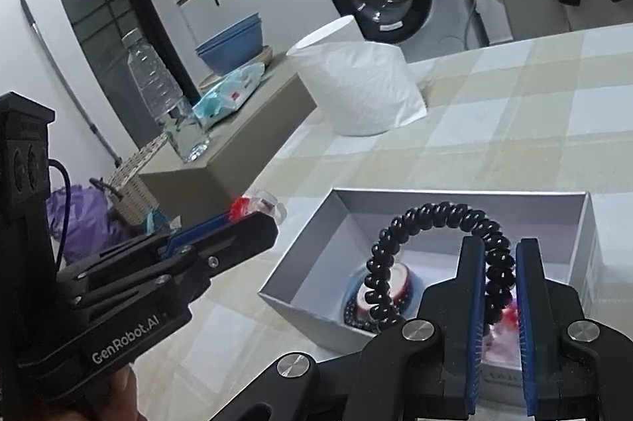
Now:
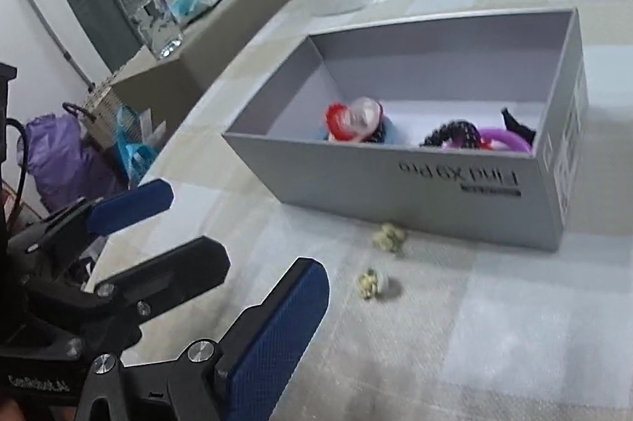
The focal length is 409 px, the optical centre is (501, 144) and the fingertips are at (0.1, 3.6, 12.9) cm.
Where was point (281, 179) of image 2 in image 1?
[314, 331]
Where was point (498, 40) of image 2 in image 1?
[517, 213]
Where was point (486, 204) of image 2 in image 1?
[505, 388]
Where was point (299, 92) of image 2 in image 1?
[326, 244]
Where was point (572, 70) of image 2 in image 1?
[585, 252]
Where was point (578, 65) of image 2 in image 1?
[591, 243]
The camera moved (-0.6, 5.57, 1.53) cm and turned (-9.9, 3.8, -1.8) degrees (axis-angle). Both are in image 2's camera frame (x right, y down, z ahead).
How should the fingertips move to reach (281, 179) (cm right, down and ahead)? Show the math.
Match in image 1: (314, 331)
Lens distortion: too large to triangulate
Depth by eye: about 20.4 cm
Right of the camera: about -12.3 cm
Down from the camera: about 1.9 cm
From the fingertips = (right, down, depth) - fingertips = (-12.3, 1.9, 20.4) - (0.1, 3.6, 12.9) = (-12.4, -1.7, 7.5) cm
Between the fingers? no
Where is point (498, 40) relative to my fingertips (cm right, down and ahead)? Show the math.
Match in image 1: (517, 213)
Lens distortion: small
With the camera's turn undone = (517, 213) rotated by (9.9, -3.8, 1.8) degrees = (489, 142)
Disparity in y = 142 - 40 = 102 px
Pixels from centre = 142 - 144 = -2 px
Depth = (focal length * move down - pixels from centre * move ahead) / disparity = (409 * 5.57 - (-2) * 1.53) / 102 = (2278.13 - (-3.06)) / 102 = 2281.19 / 102 = 22.4 cm
Right of the camera: about -0.2 cm
Down from the camera: about -5.9 cm
From the fingertips = (right, down, depth) - fingertips = (-0.2, -5.9, 22.4) - (0.1, 3.6, 12.9) = (-0.3, -9.5, 9.5) cm
Between the fingers? no
